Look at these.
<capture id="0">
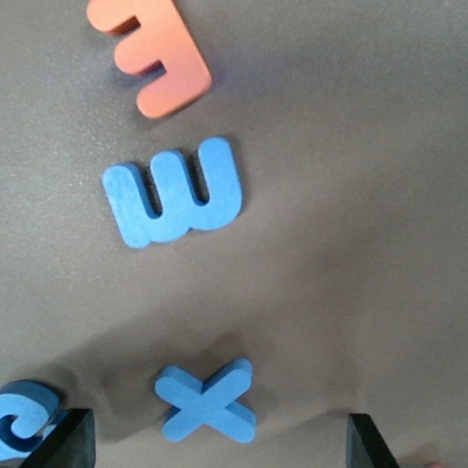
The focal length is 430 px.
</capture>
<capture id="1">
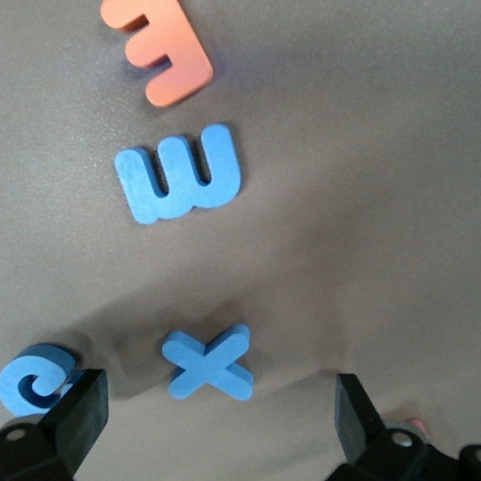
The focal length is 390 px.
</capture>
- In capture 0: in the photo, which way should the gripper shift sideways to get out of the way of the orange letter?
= right
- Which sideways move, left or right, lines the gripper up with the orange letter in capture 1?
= left
